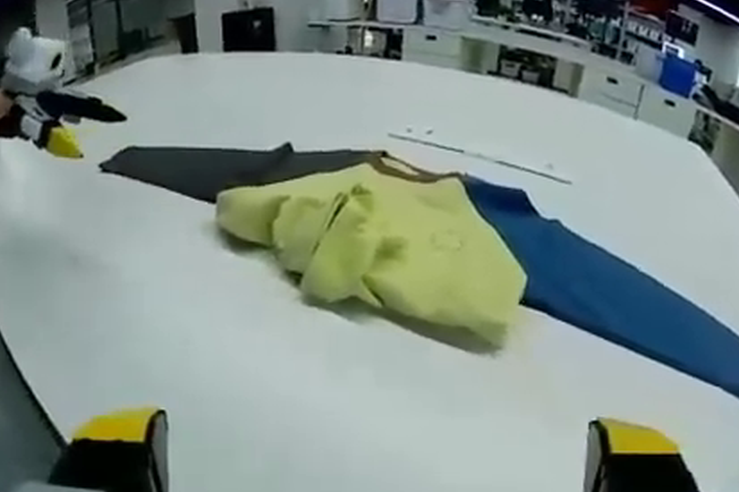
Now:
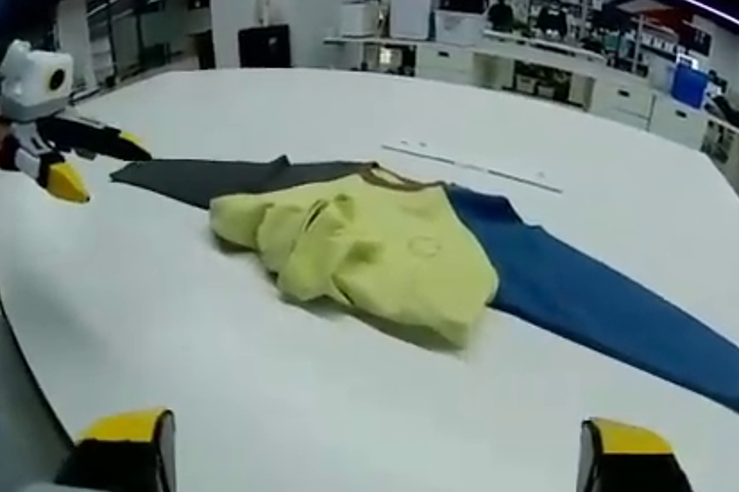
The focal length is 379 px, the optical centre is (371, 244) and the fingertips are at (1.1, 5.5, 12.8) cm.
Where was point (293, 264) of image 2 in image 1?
[317, 264]
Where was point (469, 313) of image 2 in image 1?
[507, 313]
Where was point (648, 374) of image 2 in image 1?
[667, 367]
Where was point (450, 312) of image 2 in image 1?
[487, 312]
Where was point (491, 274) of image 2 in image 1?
[518, 270]
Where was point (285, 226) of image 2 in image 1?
[304, 221]
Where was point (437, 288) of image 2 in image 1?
[470, 287]
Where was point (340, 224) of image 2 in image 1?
[362, 219]
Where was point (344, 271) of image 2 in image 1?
[374, 270]
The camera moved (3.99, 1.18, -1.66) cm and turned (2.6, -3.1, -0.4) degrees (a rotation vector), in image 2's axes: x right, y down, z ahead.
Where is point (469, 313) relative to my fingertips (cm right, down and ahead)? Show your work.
In image 1: (507, 313)
Lens distortion: small
With the camera's turn undone = (507, 313) rotated by (-2.6, 3.1, 0.4) degrees = (532, 334)
Disparity in x = 532 − 469 = 63 px
Pixels from centre = 532 − 371 = 161 px
Depth = (focal length × move right − pixels from centre × move ahead) ÷ disparity = (379 × 3.99 − 161 × (-1.66)) ÷ 63 = (1512.21 − (-267.26)) ÷ 63 = 1779.47 ÷ 63 = 28.2 cm
Right of the camera ≈ 7.6 cm
Down from the camera ≈ 5.4 cm
Offset = (right, down, depth) − fingertips = (7.6, 5.4, 28.2) − (1.1, 5.5, 12.8) = (6.5, -0.1, 15.4) cm
Would the fingertips close on that exact spot? no
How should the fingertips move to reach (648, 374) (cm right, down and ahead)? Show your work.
In image 1: (667, 367)
Lens distortion: too large to triangulate
Estimated depth ≈ 23.6 cm
Right of the camera ≈ 22.8 cm
Down from the camera ≈ 10.7 cm
Offset = (right, down, depth) − fingertips = (22.8, 10.7, 23.6) − (1.1, 5.5, 12.8) = (21.7, 5.2, 10.8) cm
Would the fingertips close on that exact spot? no
